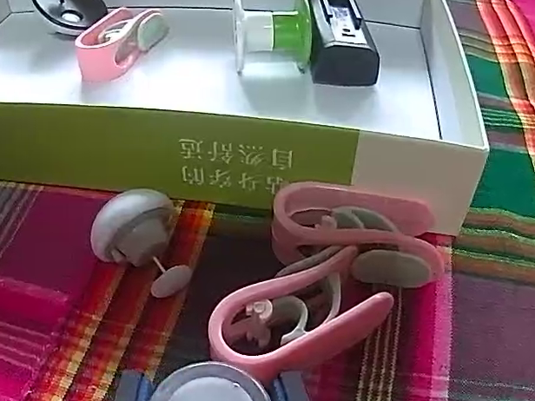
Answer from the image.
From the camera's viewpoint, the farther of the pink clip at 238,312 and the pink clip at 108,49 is the pink clip at 108,49.
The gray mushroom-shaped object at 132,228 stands 2.4 cm high.
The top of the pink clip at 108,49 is 1.9 cm above the work surface.
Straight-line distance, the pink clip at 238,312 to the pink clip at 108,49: 14.1 cm.
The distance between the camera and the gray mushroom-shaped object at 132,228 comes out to 14.3 cm.
